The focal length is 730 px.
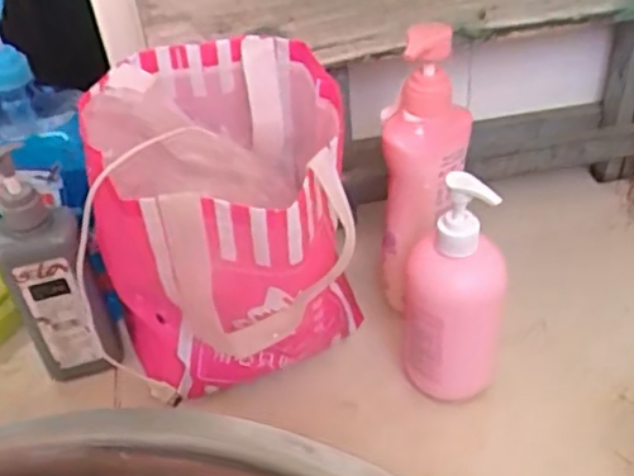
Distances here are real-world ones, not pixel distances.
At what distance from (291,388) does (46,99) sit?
0.31m

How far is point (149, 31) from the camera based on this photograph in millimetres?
563

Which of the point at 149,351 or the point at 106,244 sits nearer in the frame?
the point at 106,244

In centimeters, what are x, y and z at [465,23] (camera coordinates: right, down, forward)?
(12.3, -17.8, 61.1)

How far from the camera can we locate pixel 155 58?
537 millimetres

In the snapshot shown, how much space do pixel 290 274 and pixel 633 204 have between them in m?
0.43

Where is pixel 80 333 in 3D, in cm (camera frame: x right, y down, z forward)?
(-19.3, 7.8, 59.9)

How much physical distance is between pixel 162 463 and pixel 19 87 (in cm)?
31.3

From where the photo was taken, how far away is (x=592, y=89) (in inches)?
28.82

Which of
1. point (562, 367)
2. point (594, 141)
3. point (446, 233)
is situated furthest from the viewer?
point (594, 141)

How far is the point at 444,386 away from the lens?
0.55m

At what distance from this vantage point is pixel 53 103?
0.59m

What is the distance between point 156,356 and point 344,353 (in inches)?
6.31

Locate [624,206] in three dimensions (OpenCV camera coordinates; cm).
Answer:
(31.9, -3.2, 75.3)

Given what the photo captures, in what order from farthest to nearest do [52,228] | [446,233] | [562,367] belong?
[562,367]
[52,228]
[446,233]

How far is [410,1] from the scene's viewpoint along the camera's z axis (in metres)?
0.59

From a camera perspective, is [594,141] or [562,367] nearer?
[562,367]

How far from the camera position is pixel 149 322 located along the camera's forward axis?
0.57m

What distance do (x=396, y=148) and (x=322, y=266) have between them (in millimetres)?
117

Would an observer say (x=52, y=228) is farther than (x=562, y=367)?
No

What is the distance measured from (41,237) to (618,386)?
461mm

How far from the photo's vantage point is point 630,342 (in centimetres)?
60.8

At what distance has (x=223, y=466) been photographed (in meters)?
0.40
